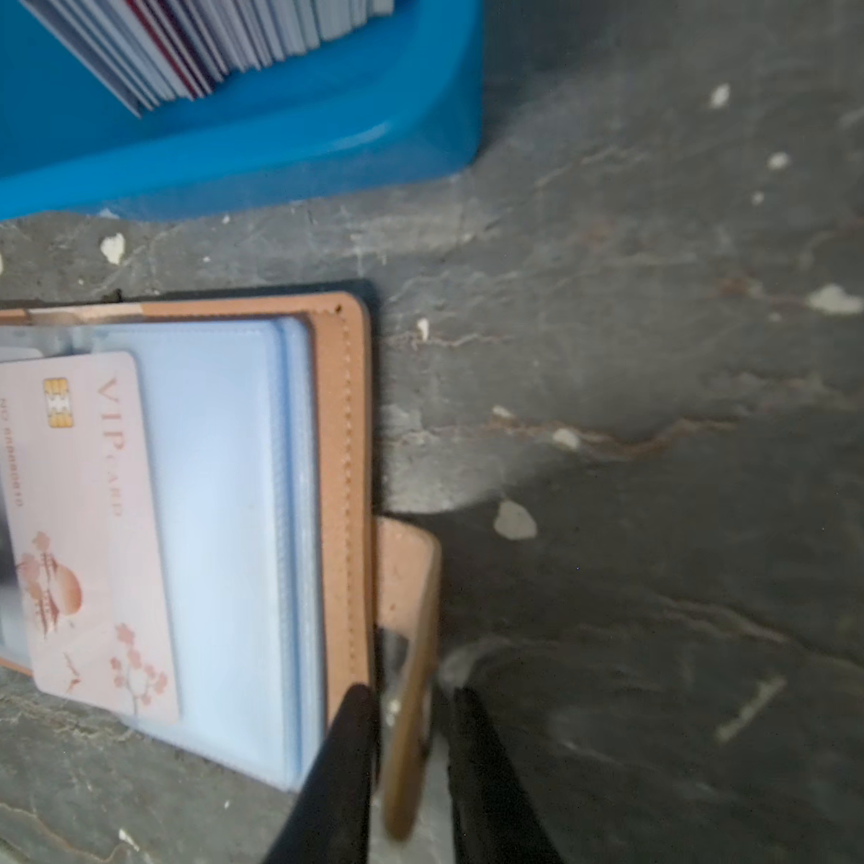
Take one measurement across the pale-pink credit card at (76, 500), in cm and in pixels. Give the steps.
True size ≈ 8.5 cm
Edges: (59, 356), (102, 708)
Size in the image = sqrt((102 - 59)^2 + (708 - 356)^2) = 355 px
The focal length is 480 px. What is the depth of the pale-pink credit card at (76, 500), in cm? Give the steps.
Depth = focal length * true size / size in the image = 480 * 8.5 / 355 = 11.5 cm
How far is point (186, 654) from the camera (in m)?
0.113
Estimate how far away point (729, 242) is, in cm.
7.2
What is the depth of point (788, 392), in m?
0.071
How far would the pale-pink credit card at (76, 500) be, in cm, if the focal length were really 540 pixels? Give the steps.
Depth = focal length * true size / size in the image = 540 * 8.5 / 355 = 12.9 cm
